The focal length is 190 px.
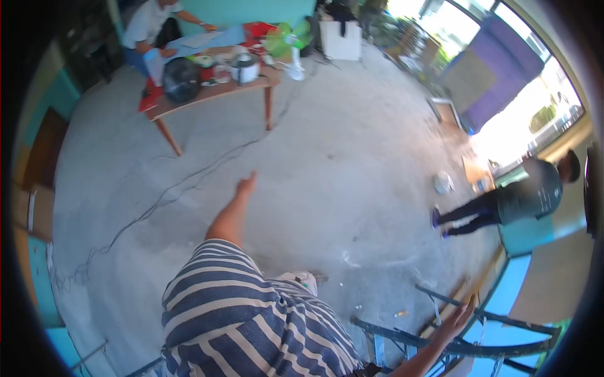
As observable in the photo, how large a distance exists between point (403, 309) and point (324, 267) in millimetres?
858

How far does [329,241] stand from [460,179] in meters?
1.86

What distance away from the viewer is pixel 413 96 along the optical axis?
224.8cm

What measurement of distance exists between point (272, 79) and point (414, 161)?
5.354 feet

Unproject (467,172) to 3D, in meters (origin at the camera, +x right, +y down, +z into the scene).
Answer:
(2.150, -0.241, 1.887)

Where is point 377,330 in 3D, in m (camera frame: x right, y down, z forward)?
(0.478, 0.938, 0.975)

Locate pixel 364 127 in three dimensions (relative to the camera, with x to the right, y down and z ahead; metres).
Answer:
(0.611, -0.654, 1.868)

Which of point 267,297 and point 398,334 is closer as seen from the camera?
point 267,297

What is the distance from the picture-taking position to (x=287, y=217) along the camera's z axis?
54.85 inches

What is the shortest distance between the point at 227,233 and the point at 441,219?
6.234 ft

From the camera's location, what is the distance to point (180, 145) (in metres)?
1.32

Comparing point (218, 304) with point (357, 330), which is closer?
point (218, 304)

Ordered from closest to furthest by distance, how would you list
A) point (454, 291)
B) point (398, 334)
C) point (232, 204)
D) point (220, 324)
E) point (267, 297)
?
point (220, 324) → point (267, 297) → point (232, 204) → point (398, 334) → point (454, 291)

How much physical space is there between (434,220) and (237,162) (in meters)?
1.88

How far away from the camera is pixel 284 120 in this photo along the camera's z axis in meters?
1.64

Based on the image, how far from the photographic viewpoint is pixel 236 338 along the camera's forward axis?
0.386 ft

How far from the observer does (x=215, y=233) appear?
365 millimetres

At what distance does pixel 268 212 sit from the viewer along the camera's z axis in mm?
1377

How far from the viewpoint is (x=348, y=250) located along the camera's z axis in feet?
4.63

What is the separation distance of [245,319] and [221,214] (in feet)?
1.11

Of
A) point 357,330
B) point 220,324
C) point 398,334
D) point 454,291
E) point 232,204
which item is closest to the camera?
point 220,324

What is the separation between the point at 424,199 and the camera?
1.63 meters

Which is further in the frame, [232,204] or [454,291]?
[454,291]
